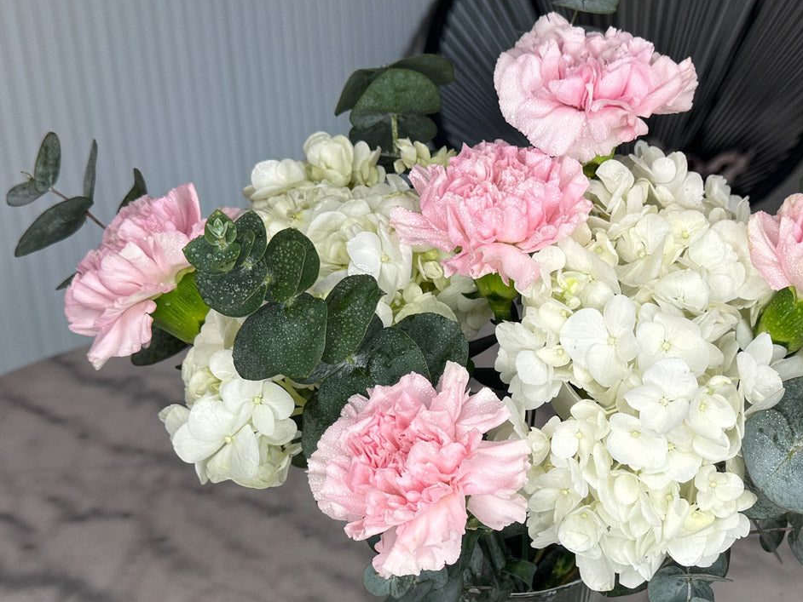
Q: How much is the distance from the flower arrangement located at (580, 312) to the hydrangea bloom cluster located at (644, 374)? [millimetres] Answer in a sentence.
A: From the flower arrangement located at (580, 312) to the hydrangea bloom cluster located at (644, 374) it is 31 millimetres.
Q: Tell me the width of the pink carnation located at (419, 471) in the real world. [millimetres] Answer in a sentence.
A: The true width of the pink carnation located at (419, 471) is 74 millimetres.
Q: In this picture, how far from the camera is the flower arrangement? [millimetres] Answer in a sentence.
A: In this image, the depth of the flower arrangement is roughly 606 millimetres.
